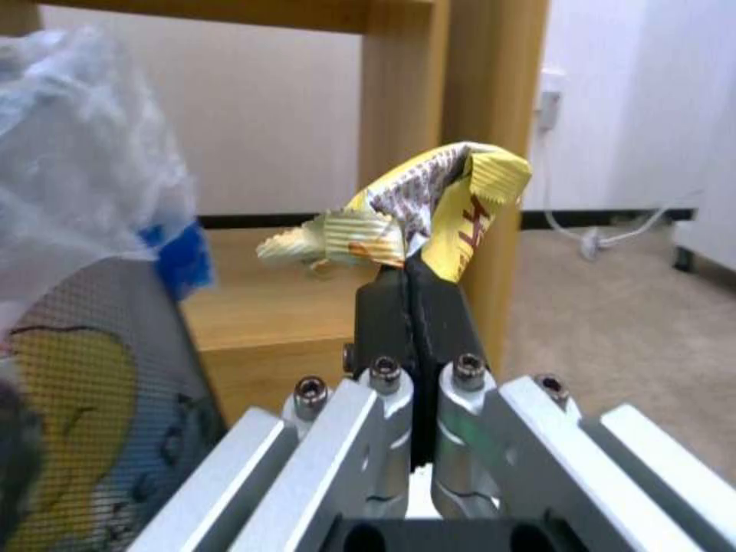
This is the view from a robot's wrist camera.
Input: Is point (319, 252) located more distant from the camera compared to point (647, 156)? Answer yes or no.
Output: No
Input: Please report the distance between the lens and the crinkled yellow foil wrapper at (428, 207).
Output: About 14.6 cm
Input: the depth at point (692, 145)?
Output: About 127.9 cm
Input: Given point (679, 142) and point (316, 244), return the one farther from the camera.
Output: Point (679, 142)
Input: Depth estimate for point (487, 208), please.
Output: About 15.0 cm
Input: Point (629, 46) — depth?
Output: About 114.0 cm
Input: How far is point (647, 156) located from the crinkled yellow foil wrapper at (428, 207)?
Output: About 148.3 cm
